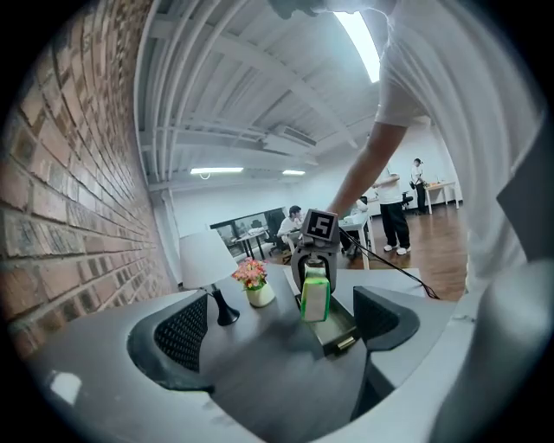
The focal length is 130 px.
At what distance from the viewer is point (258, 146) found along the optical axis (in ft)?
8.864

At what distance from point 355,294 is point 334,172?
15.754ft

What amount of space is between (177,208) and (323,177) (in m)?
4.685

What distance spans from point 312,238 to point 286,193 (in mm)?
5542

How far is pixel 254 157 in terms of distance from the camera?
10.893 feet

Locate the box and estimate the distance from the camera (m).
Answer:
(336, 328), 0.291 m

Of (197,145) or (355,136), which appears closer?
(197,145)

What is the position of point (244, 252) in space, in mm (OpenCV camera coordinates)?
(-1218, 1033, 4411)

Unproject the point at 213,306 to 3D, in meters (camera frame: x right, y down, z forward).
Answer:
(-0.335, 0.427, 0.554)

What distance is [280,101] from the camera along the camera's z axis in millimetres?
1718

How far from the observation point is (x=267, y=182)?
16.476 ft

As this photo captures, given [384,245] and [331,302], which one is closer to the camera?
[331,302]

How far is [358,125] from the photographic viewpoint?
100.75 inches

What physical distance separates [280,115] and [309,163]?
7.918ft

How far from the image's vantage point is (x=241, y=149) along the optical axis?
245.6 cm

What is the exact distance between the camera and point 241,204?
168.14 inches

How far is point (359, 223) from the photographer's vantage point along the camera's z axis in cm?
130.8

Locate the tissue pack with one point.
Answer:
[314,293]

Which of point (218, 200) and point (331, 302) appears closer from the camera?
point (331, 302)
